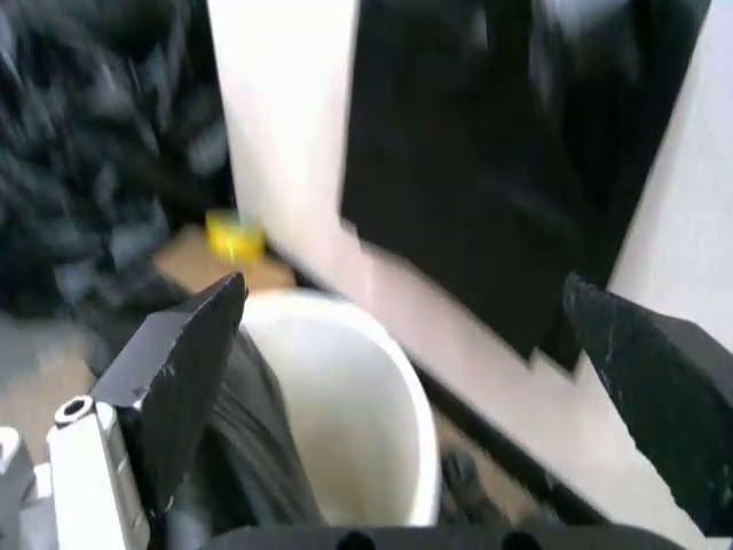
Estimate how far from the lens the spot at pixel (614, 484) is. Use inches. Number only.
17.9
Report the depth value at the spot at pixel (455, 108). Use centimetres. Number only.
39.2
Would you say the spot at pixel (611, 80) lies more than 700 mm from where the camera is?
no
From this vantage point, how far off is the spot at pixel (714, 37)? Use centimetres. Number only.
28.2
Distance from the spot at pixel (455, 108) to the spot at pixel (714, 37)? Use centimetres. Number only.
20.3
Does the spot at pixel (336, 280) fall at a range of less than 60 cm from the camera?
no
